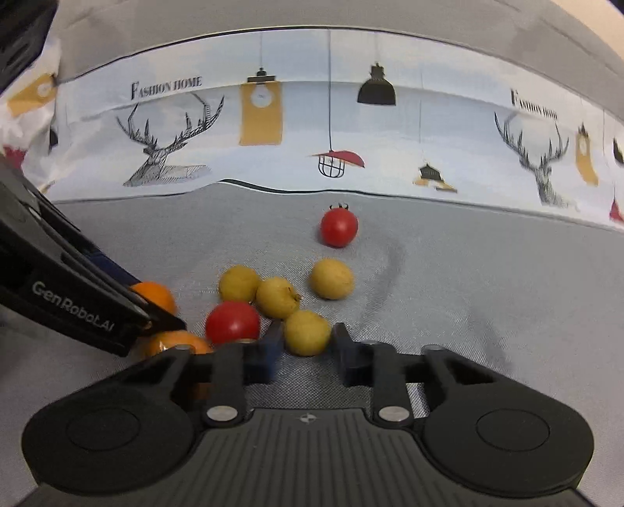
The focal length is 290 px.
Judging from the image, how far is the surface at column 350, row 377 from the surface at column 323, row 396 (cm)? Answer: 4.7 cm
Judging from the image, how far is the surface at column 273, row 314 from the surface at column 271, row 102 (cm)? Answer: 33.0 cm
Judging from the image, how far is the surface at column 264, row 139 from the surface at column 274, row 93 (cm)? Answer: 7.2 cm
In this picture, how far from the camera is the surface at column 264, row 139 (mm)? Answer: 382 mm
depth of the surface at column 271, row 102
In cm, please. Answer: 37.1 cm
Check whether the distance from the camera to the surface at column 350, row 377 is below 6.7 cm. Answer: No
